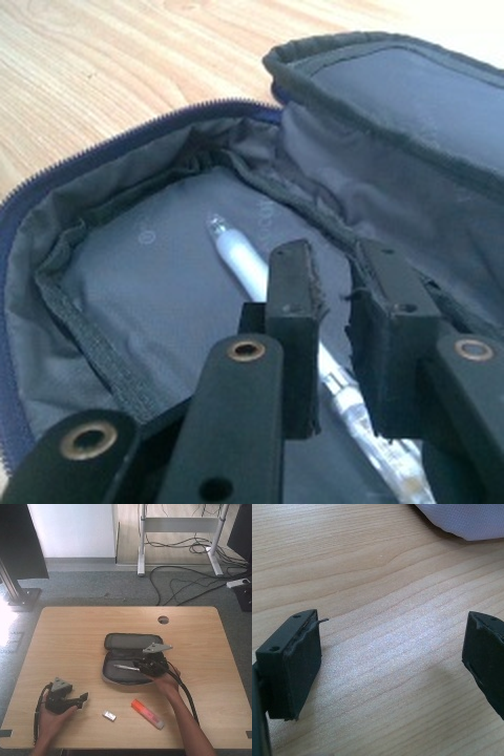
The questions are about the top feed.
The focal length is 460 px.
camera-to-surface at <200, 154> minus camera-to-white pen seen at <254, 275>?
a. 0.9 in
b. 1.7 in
b. 1.7 in
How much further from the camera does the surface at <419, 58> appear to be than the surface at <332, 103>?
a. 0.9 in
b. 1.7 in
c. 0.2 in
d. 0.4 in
b. 1.7 in
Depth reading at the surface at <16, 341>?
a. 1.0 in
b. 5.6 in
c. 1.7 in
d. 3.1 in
b. 5.6 in
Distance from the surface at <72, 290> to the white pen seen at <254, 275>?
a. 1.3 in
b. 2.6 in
b. 2.6 in
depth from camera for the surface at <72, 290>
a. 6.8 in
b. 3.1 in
a. 6.8 in
